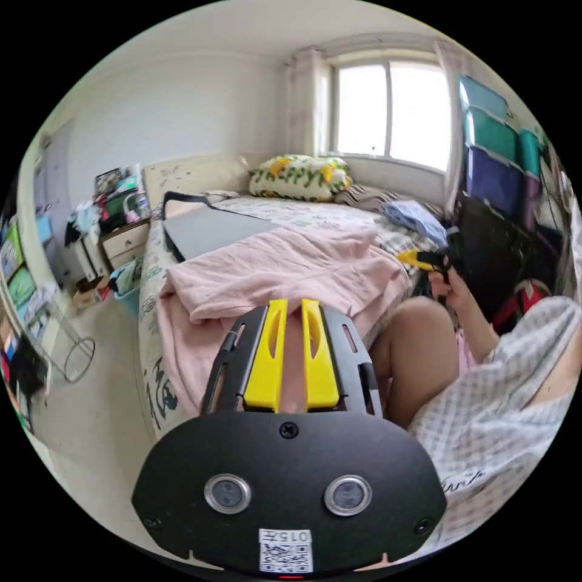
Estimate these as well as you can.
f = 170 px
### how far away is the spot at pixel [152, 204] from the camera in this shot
138.5 cm

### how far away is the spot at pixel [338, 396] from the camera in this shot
6.1 cm

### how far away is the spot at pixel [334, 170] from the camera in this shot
134.6 cm

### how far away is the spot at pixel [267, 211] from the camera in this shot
106.8 cm

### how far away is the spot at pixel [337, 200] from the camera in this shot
151.6 cm

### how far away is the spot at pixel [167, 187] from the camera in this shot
143.1 cm

